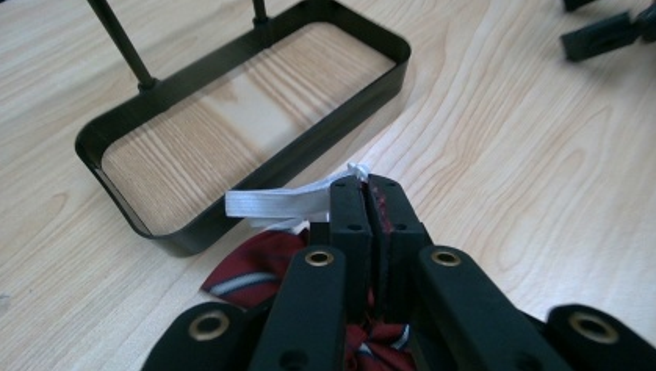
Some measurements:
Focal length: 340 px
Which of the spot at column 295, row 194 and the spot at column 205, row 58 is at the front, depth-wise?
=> The spot at column 295, row 194.
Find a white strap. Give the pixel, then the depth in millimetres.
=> column 271, row 205, 160 mm
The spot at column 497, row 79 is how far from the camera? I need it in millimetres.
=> 249 mm.
